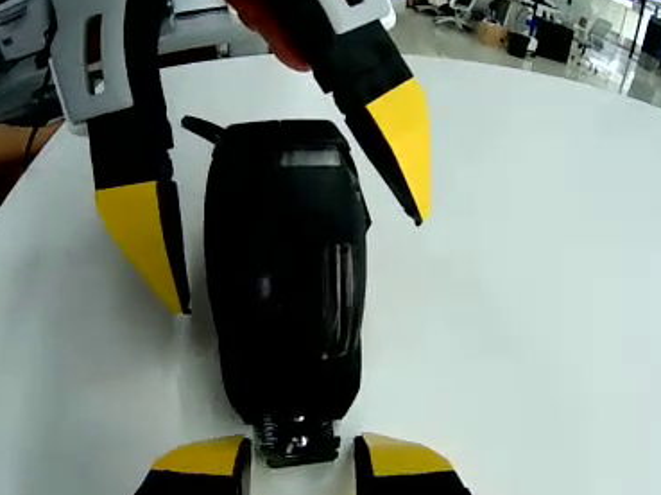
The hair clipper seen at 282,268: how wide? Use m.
0.046
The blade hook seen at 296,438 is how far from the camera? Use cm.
11.3
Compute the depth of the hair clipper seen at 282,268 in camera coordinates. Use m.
0.101
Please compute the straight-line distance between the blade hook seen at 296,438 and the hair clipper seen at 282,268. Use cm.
5.6
